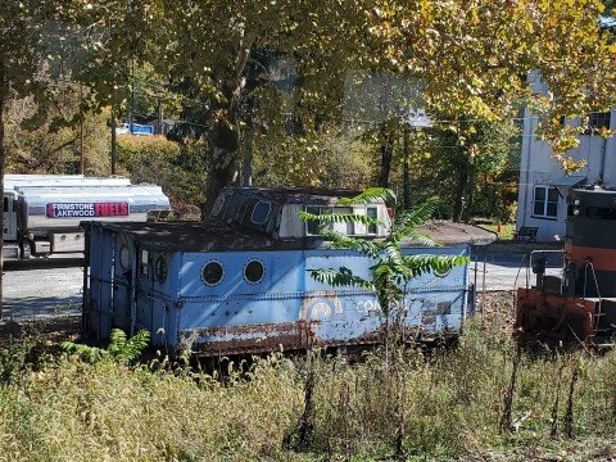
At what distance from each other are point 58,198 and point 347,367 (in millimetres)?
16130

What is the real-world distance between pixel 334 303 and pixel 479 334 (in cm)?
227

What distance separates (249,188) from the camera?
13.8m

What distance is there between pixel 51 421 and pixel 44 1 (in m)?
6.01

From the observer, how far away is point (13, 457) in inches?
284

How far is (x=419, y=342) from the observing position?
540 inches

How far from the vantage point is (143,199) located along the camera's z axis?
26.1m

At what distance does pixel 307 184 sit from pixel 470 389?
21.6 ft

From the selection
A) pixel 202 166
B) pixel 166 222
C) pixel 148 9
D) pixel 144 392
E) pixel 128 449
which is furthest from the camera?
pixel 202 166

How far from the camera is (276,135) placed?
14.7 m

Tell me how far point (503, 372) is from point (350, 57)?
523 cm

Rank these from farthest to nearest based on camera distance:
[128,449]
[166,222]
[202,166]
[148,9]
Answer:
[202,166] > [166,222] > [148,9] > [128,449]

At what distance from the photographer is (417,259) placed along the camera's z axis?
10.7 metres

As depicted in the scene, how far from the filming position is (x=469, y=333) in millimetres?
12414

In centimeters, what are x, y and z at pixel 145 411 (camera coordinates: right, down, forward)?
(-169, 188, 856)

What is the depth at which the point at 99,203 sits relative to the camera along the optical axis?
2499cm

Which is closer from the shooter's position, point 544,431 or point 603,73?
point 544,431

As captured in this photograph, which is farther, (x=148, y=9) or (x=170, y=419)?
(x=148, y=9)

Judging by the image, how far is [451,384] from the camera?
10.6 meters

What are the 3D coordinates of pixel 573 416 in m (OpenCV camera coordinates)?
(3.23, 2.27, 10.35)

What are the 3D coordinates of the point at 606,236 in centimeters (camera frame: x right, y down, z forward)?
(511, 11, 1465)

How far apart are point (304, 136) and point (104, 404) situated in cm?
811

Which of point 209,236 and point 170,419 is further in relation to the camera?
point 209,236
